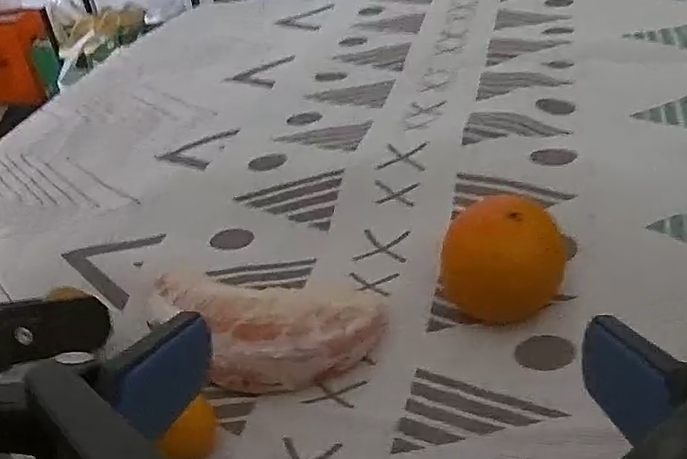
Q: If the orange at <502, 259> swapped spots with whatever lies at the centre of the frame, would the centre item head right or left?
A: Right.
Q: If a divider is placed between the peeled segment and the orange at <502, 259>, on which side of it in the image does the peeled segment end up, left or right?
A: Left.
